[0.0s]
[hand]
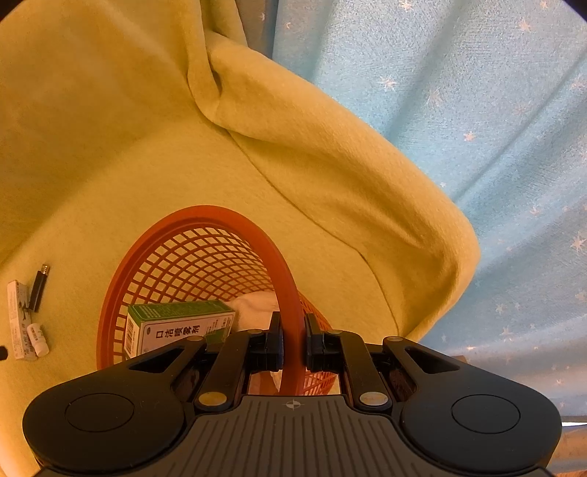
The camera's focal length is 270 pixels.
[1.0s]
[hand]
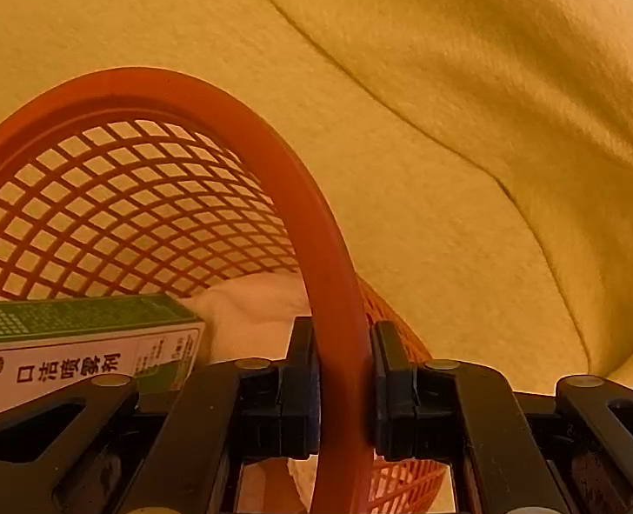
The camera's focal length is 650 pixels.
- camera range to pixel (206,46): 16.2 inches
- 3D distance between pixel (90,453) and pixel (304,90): 14.4 inches
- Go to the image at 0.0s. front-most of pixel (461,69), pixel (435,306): Pixel (461,69)
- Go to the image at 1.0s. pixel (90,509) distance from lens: 2.8 inches
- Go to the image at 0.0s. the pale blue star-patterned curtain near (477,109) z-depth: 10.2 inches
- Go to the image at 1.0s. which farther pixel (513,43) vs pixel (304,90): Pixel (304,90)
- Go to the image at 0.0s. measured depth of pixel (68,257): 12.7 inches
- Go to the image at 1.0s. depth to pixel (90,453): 3.0 inches
